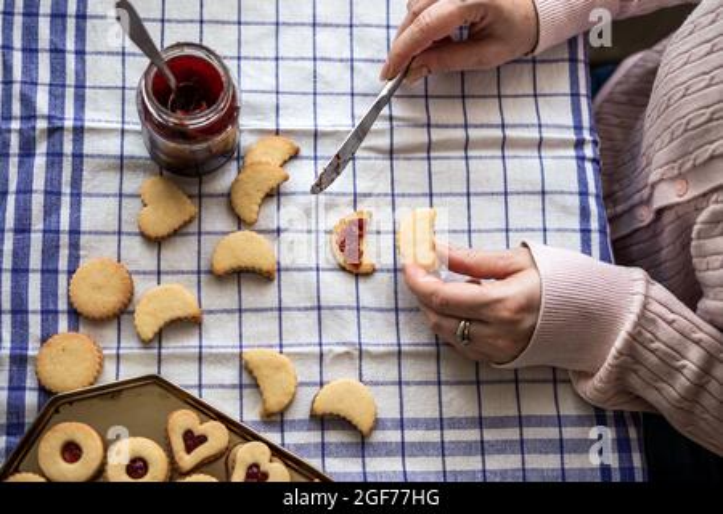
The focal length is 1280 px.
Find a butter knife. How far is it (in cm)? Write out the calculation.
Location: (357, 135)
Edges: (315, 193), (407, 66)
Size in pixels = sqrt((407 - 315)^2 + (193 - 66)^2) = 157 px
Real size: about 12.5 cm
Distance = focal length * real size / size in pixels = 1280 * 12.5 / 157 = 101.9 cm
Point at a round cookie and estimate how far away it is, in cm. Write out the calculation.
Location: (69, 453)
Edges: (37, 458), (102, 447)
Size in pixels = sqrt((102 - 37)^2 + (458 - 447)^2) = 66 px
Real size: about 4.9 cm
Distance = focal length * real size / size in pixels = 1280 * 4.9 / 66 = 95.0 cm
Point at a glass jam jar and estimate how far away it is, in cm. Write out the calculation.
Location: (190, 111)
Edges: (187, 44), (191, 175)
Size in pixels = sqrt((191 - 187)^2 + (175 - 44)^2) = 131 px
Real size: about 10.1 cm
Distance = focal length * real size / size in pixels = 1280 * 10.1 / 131 = 98.7 cm
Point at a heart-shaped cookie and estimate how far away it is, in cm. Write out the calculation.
Location: (195, 439)
Edges: (167, 428), (224, 452)
Size in pixels = sqrt((224 - 167)^2 + (452 - 428)^2) = 62 px
Real size: about 4.6 cm
Distance = focal length * real size / size in pixels = 1280 * 4.6 / 62 = 95.0 cm
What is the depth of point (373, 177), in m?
1.043
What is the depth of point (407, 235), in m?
1.033
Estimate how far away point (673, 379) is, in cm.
99.5
